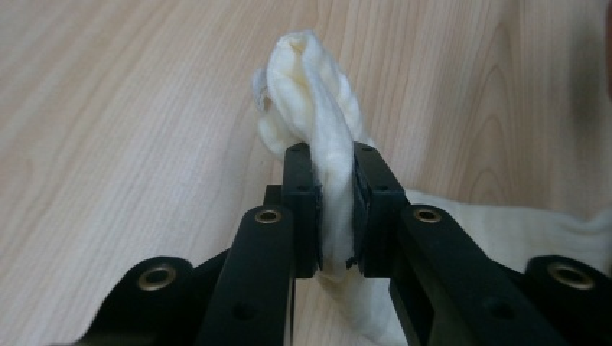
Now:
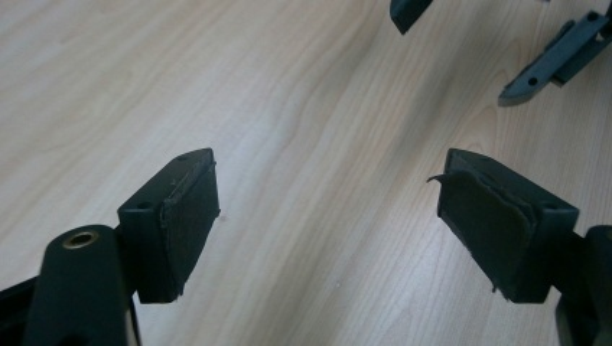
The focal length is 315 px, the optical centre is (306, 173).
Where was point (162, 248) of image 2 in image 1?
on the gripper
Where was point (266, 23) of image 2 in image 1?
[201, 55]
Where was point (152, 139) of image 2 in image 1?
[80, 253]
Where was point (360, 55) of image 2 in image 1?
hidden
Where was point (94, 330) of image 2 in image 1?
on the gripper
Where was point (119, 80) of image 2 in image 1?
[15, 175]
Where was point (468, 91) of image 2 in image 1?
[462, 101]
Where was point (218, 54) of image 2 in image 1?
[147, 110]
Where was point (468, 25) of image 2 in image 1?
[444, 14]
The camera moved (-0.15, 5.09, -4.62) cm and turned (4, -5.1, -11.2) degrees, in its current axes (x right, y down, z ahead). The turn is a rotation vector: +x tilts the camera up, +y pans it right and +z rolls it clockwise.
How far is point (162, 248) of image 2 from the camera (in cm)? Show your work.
Match in image 1: it moves with the camera, so can't triangulate
Depth by eye ≈ 6.8 cm
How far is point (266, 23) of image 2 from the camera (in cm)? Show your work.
Match in image 1: (201, 55)
Lens distortion: small
Without the rotation = (201, 55) rotated by (-4, 5.1, 11.2) degrees = (255, 67)
Disparity in y = 67 − 23 = 44 px
Pixels from centre = 67 − 173 = -106 px
Depth = (focal length × move down − pixels from centre × move ahead) / disparity = (315 × 5.09 − (-106) × (-4.62)) / 44 = (1603.35 − 489.72) / 44 = 1113.63 / 44 = 25.3 cm
